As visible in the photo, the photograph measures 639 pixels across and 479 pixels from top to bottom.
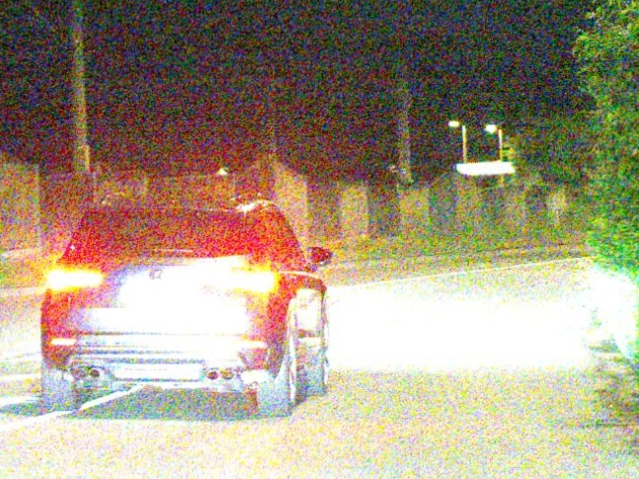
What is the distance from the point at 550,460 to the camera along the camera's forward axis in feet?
67.4

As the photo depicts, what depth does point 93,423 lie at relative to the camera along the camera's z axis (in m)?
23.8

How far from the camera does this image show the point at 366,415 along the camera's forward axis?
2515 cm

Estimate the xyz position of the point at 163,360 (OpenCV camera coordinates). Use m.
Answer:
(-1.06, 0.82, 22.89)

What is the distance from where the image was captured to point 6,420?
24057 millimetres

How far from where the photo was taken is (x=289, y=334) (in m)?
23.0

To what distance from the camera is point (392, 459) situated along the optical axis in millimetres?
20431

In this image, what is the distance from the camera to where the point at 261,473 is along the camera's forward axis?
19.5 meters

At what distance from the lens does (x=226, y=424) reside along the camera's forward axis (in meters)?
23.8

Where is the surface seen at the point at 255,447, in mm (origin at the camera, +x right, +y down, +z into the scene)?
(-407, 1308, 21344)

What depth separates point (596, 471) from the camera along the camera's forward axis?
781 inches
